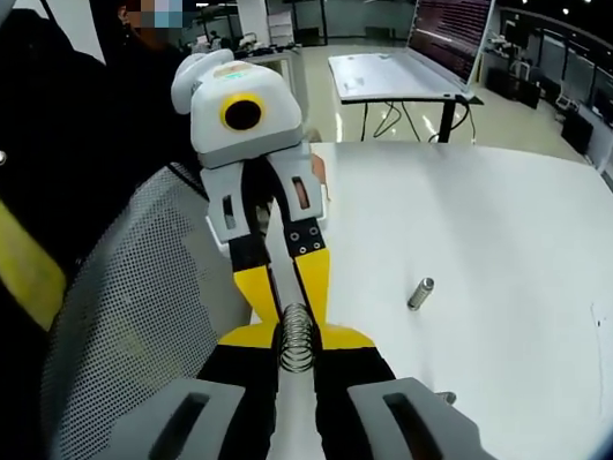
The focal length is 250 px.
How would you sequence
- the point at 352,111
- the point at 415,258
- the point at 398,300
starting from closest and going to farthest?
the point at 398,300
the point at 415,258
the point at 352,111

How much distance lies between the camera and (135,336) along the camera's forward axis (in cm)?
16.5

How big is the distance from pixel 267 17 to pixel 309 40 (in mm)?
1123

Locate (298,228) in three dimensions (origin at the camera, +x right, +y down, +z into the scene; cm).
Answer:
(-0.6, -0.1, 17.1)

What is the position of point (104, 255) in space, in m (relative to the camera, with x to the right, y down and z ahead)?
(-0.176, 0.025, 0.160)

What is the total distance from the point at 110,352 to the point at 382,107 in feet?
9.732

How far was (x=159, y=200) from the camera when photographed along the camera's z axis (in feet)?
0.707

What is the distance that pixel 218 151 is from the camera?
0.140 meters

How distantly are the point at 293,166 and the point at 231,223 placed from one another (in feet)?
0.194

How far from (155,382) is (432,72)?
2.275 ft

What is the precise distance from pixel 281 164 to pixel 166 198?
139 mm

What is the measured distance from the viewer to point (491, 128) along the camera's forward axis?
207.6cm

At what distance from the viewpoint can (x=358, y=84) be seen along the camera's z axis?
0.388 metres

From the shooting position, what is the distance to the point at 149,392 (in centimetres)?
15.3

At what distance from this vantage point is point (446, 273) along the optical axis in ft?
0.933

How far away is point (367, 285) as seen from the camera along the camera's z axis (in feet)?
0.952

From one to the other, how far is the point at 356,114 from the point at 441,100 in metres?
2.271

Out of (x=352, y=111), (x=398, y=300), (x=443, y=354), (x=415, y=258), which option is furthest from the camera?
(x=352, y=111)

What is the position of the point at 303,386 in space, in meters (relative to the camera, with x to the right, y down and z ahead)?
(-0.001, 0.164, 0.217)

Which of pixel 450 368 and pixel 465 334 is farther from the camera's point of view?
pixel 465 334

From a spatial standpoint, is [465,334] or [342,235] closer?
[465,334]

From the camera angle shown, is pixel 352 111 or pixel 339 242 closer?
pixel 339 242

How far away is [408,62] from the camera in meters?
0.467
